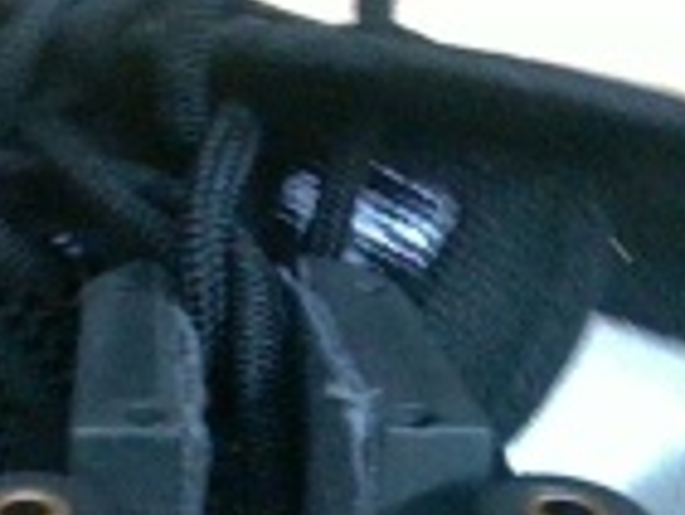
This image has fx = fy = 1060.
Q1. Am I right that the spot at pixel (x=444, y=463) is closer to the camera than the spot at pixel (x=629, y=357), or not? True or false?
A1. true

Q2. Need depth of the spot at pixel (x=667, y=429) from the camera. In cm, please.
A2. Judging by eye, the spot at pixel (x=667, y=429) is 19.2 centimeters from the camera.

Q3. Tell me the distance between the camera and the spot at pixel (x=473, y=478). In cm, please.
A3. The depth of the spot at pixel (x=473, y=478) is 8.1 centimeters.

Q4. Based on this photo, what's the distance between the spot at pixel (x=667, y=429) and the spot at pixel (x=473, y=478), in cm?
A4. distance from the spot at pixel (x=667, y=429) to the spot at pixel (x=473, y=478) is roughly 12.0 centimeters

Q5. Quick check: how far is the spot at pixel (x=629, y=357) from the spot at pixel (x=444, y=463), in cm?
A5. Going straight from the spot at pixel (x=629, y=357) to the spot at pixel (x=444, y=463) covers 11.9 centimeters.

